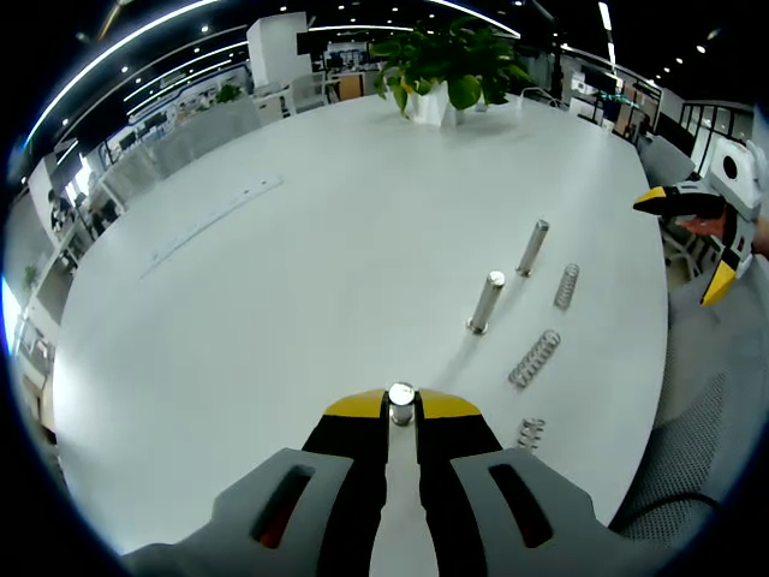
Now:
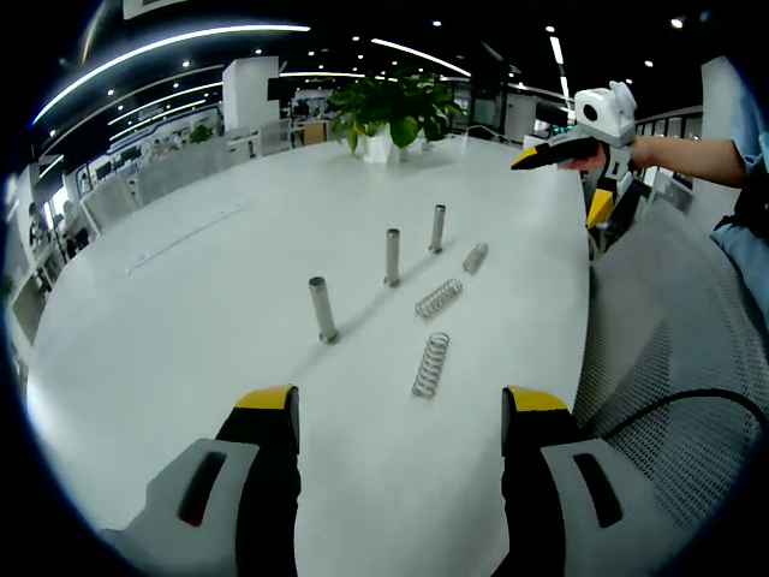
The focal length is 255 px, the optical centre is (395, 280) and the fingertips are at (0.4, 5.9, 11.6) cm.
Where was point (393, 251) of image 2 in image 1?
[488, 300]
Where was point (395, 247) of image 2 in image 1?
[493, 292]
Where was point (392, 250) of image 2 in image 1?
[487, 298]
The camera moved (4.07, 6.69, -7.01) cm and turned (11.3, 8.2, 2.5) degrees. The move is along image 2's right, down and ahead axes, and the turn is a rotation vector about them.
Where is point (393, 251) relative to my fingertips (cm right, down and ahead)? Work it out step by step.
Match in image 1: (488, 300)
Lens distortion: small
Without the rotation = (488, 300) rotated by (-11.3, -8.2, -2.5) degrees = (453, 347)
Shift in y = 347 - 251 = 96 px
Pixels from centre = 347 - 280 = 67 px
Depth = (focal length * move down - pixels from centre * move ahead) / shift = (255 * 6.69 - 67 * (-7.01)) / 96 = (1705.95 - (-469.67)) / 96 = 2175.62 / 96 = 22.7 cm
Right of the camera = (x - centre x) * depth / focal length = (393 - 395) * 22.7 / 255 = -0.2 cm
Down from the camera = (y - centre y) * depth / focal length = (251 - 280) * 22.7 / 255 = -2.6 cm
From the fingertips = (right, down, depth) - fingertips = (-0.2, -2.6, 22.7) - (0.4, 5.9, 11.6) = (-0.6, -8.5, 11.1) cm
If I closed now, would that point be between the fingertips? no
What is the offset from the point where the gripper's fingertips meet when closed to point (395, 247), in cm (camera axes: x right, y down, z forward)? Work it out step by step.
Match in image 1: (493, 292)
Lens distortion: small
Without the rotation = (493, 292) rotated by (-11.3, -8.2, -2.5) degrees = (456, 338)
Shift in y = 338 - 247 = 91 px
Pixels from centre = 338 - 280 = 58 px
Depth = (focal length * move down - pixels from centre * move ahead) / shift = (255 * 6.69 - 58 * (-7.01)) / 91 = (1705.95 - (-406.58)) / 91 = 2112.53 / 91 = 23.2 cm
Right of the camera = (x - centre x) * depth / focal length = (395 - 395) * 23.2 / 255 = 0.0 cm
Down from the camera = (y - centre y) * depth / focal length = (247 - 280) * 23.2 / 255 = -3.0 cm
From the fingertips = (right, down, depth) - fingertips = (0.0, -3.0, 23.2) - (0.4, 5.9, 11.6) = (-0.4, -8.9, 11.6) cm
If I closed now, would that point be between the fingertips? no
